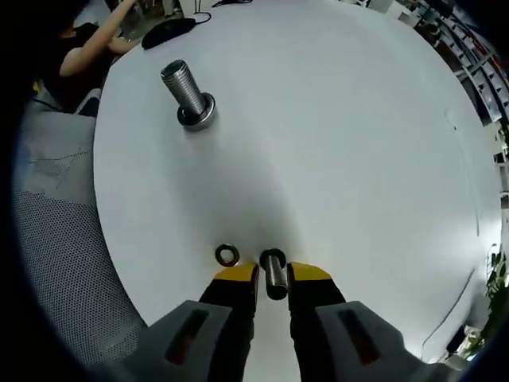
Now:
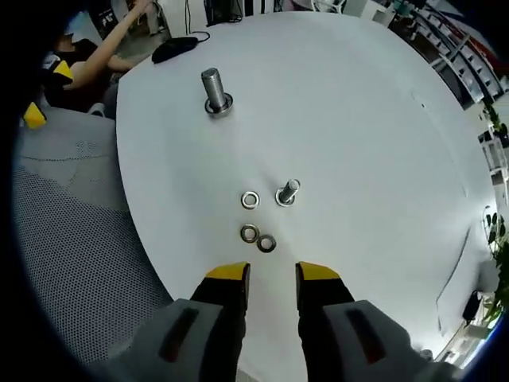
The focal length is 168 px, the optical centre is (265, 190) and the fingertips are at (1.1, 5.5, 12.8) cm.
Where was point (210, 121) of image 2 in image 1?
[186, 134]
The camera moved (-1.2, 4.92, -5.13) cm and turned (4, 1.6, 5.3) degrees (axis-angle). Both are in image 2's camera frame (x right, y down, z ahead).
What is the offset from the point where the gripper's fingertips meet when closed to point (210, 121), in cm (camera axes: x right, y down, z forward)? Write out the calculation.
In image 1: (186, 134)
Lens distortion: large, but it has little effect on this depth
Without the rotation = (186, 134) rotated by (-4, -1.6, -5.3) degrees = (177, 154)
Disparity in x = 177 - 210 = -33 px
Pixels from centre = 177 - 265 = -88 px
Depth = (focal length * move right - pixels from centre * move ahead) / disparity = (168 * (-1.2) - (-88) * (-5.13)) / (-33) = (-201.6 - 451.44) / (-33) = -653.04 / (-33) = 19.8 cm
Right of the camera ~ -7.2 cm
Down from the camera ~ -9.0 cm
From the fingertips = (right, down, depth) - fingertips = (-7.2, -9.0, 19.8) - (1.1, 5.5, 12.8) = (-8.3, -14.5, 7.0) cm
Would closing now pinch that exact spot? no
